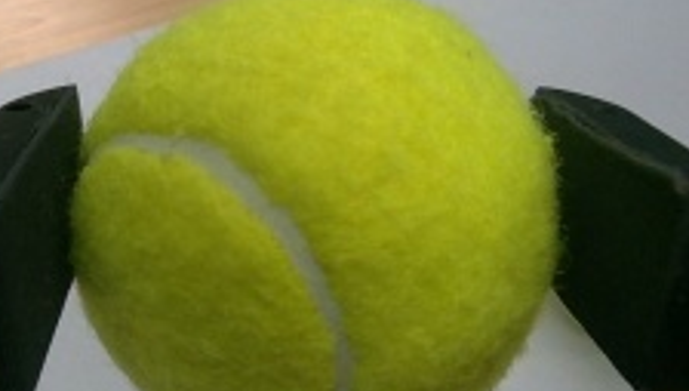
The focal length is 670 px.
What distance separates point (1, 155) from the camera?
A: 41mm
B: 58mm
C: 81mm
C
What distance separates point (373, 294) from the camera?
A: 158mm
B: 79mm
B
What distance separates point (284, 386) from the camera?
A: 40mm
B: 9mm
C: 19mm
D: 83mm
D
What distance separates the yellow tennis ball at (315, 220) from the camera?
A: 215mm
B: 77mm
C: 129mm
B
